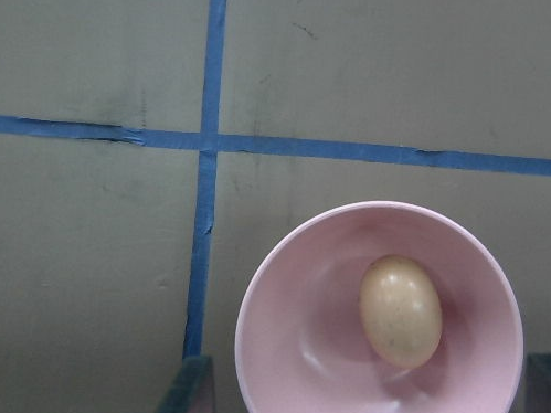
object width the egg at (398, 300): 1.6 inches
